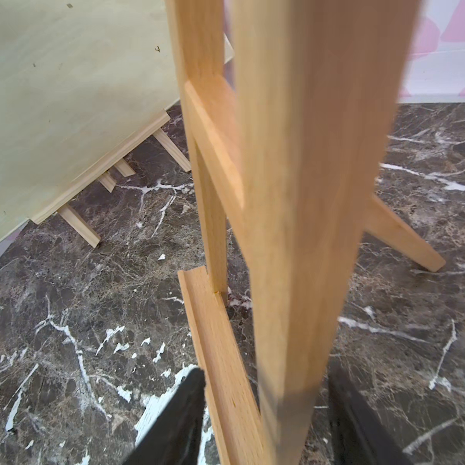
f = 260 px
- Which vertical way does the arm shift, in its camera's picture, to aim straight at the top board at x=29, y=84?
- up
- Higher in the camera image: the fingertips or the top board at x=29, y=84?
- the top board at x=29, y=84
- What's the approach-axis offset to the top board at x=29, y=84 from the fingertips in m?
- 0.280 meters
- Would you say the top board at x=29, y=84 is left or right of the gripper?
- left
